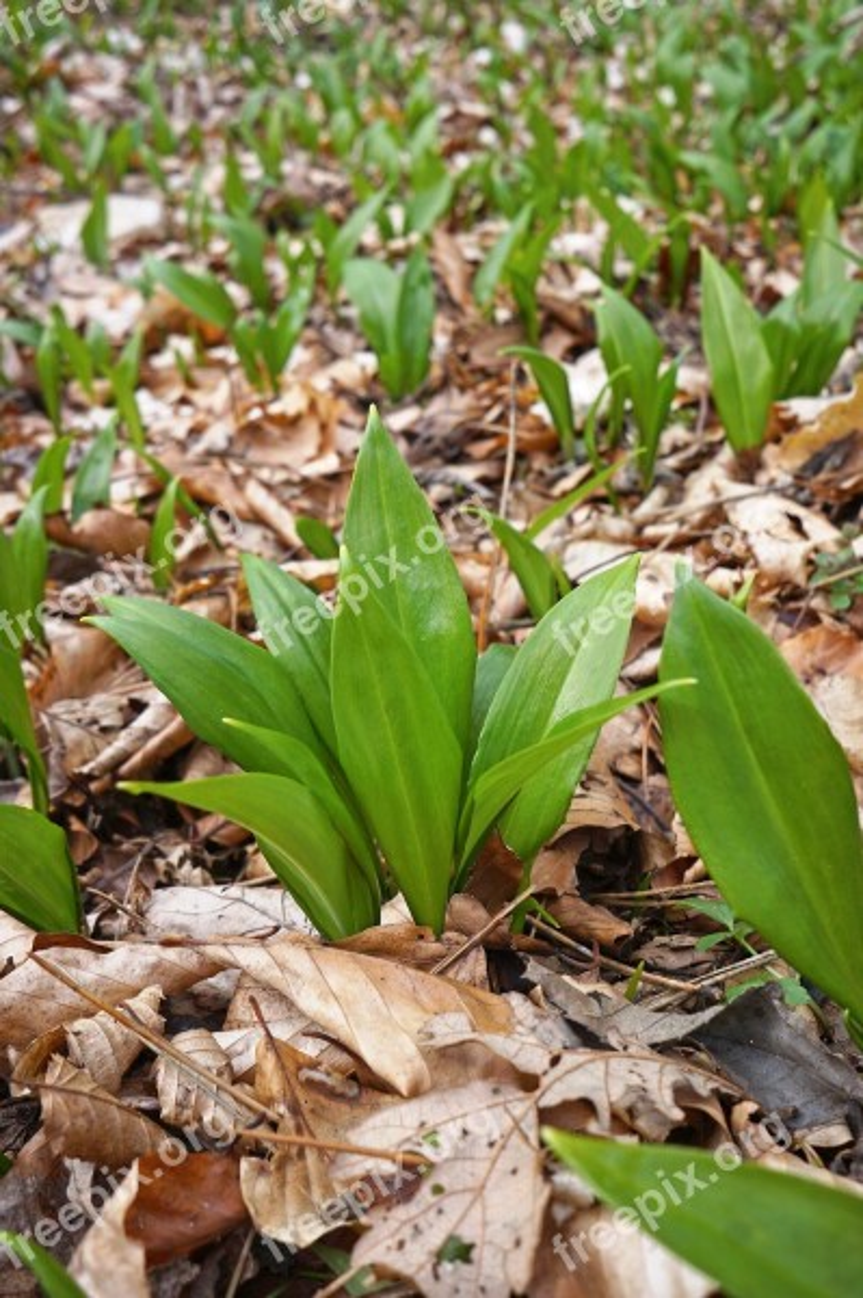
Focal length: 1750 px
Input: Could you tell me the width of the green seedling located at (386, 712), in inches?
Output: 5.3 in
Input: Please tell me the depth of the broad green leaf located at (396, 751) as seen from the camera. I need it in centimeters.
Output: 44.4 cm
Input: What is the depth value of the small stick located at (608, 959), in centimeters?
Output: 49.7 cm
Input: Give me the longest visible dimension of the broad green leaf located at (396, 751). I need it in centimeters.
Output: 9.7 cm
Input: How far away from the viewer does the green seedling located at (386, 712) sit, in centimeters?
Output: 43.9 cm
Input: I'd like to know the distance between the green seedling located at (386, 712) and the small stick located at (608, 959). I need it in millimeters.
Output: 112 mm
